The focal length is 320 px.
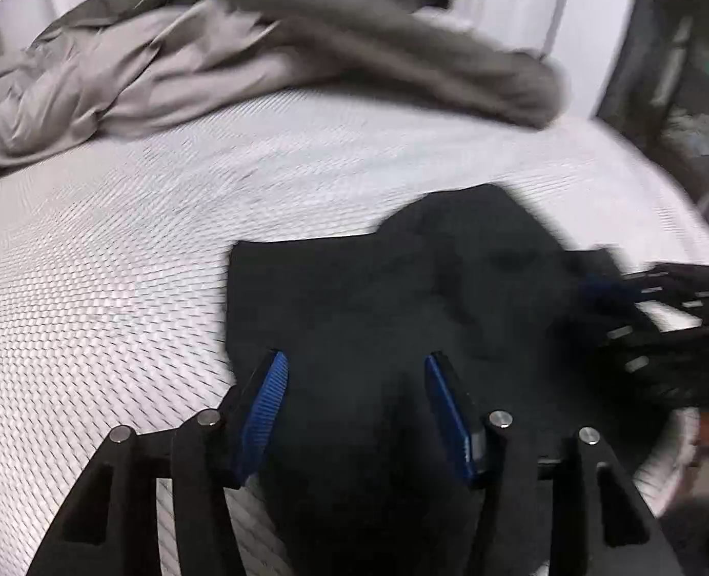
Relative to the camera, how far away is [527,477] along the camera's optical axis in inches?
1.97

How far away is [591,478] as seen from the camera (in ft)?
0.149

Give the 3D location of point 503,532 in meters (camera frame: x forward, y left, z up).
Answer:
(0.039, -0.026, -0.043)

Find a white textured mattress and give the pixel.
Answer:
(108, 285)

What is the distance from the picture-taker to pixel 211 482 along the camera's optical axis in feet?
0.181

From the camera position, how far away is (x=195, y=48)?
398 mm

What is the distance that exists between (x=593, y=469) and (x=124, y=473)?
0.359ft

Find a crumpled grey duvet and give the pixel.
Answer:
[242,50]

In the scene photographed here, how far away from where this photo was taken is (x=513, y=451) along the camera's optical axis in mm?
58

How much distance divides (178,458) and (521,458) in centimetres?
7.9

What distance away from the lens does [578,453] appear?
0.176 feet

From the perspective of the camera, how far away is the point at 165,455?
63mm

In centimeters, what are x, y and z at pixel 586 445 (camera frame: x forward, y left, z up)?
(5.5, -5.7, -3.9)

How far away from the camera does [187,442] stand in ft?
0.214
